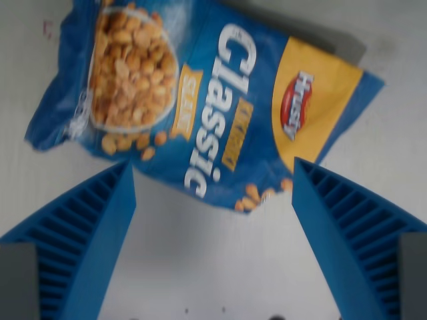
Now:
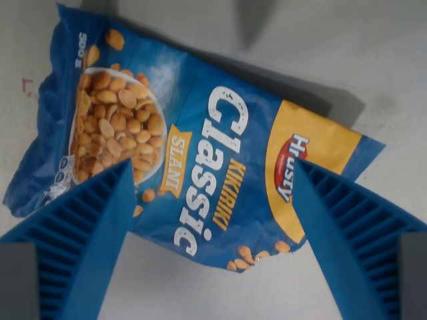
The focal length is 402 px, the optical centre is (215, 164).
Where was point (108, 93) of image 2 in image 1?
[124, 33]
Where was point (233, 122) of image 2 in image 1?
[242, 61]
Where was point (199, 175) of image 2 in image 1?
[209, 115]
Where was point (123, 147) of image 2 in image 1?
[137, 88]
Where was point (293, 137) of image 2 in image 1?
[299, 74]
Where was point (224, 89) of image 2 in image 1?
[234, 27]
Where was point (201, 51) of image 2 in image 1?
out of view
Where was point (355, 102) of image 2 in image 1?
[358, 44]
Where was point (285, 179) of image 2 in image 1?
[290, 118]
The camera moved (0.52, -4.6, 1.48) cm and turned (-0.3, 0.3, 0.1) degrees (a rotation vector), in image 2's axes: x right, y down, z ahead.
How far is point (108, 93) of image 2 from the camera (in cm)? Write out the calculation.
In image 1: (124, 33)
Lens distortion: small
Corrected for the turn = (124, 33) rotated by (0.3, -0.3, -0.1) degrees = (121, 31)
Disparity in y = 31 − 93 = -62 px
Pixels from centre = 31 − 164 = -133 px
Depth = (focal length × move down − pixels from centre × move ahead) ÷ disparity = (402 × (-4.6) − (-133) × 1.48) ÷ (-62) = (-1849.2 − (-196.84)) ÷ (-62) = -1652.36 ÷ (-62) = 26.7 cm
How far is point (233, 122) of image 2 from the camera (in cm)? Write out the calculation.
In image 1: (242, 61)
Lens distortion: small
Corrected for the turn = (242, 61) rotated by (0.3, -0.3, -0.1) degrees = (240, 59)
Disparity in y = 59 − 122 = -63 px
Pixels from centre = 59 − 164 = -105 px
Depth = (focal length × move down − pixels from centre × move ahead) ÷ disparity = (402 × (-4.6) − (-105) × 1.48) ÷ (-63) = (-1849.2 − (-155.4)) ÷ (-63) = -1693.8 ÷ (-63) = 26.9 cm
